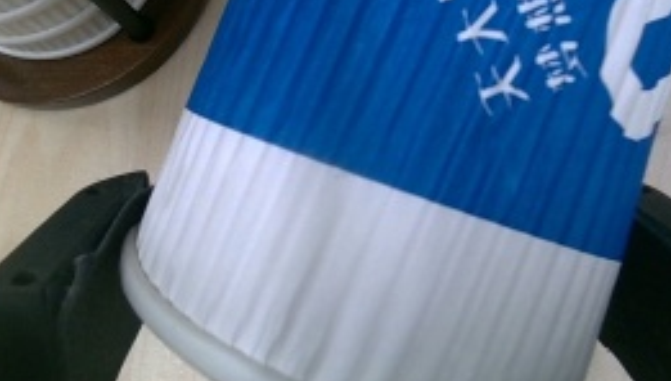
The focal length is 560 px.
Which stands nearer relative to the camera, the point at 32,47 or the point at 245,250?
the point at 245,250

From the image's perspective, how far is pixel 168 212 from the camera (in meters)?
0.063

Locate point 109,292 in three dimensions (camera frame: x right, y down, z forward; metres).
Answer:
(-0.030, 0.013, 0.073)

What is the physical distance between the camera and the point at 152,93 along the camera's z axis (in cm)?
18.1

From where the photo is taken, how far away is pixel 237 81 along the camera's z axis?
5.8 centimetres

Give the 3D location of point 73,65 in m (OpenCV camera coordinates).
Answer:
(-0.083, -0.040, 0.171)

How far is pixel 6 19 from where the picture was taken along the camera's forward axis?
0.458 feet

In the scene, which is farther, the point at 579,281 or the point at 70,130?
the point at 70,130

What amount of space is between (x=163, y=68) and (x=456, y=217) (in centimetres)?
15.3

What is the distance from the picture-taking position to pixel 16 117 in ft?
0.596

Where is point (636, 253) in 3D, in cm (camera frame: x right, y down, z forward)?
(3.9, 0.8, 7.4)

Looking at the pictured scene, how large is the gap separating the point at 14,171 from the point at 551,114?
0.593ft

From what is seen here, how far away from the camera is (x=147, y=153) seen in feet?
0.590

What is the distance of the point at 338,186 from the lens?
53 mm

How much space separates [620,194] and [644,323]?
0.081ft

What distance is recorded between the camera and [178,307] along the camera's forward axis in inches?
2.37

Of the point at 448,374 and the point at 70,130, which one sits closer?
the point at 448,374

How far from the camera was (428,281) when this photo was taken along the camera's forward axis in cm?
5.3

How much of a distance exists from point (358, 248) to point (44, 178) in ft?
0.529
